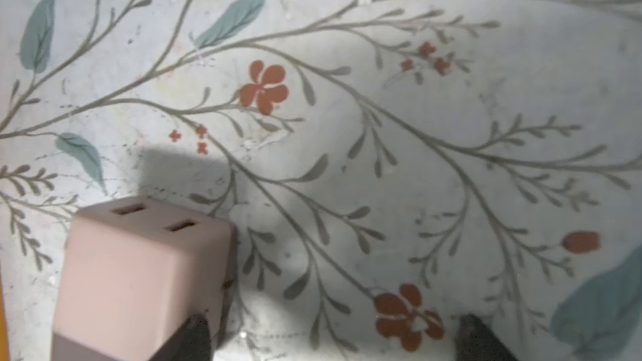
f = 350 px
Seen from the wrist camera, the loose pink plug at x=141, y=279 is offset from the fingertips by 2in to the left.
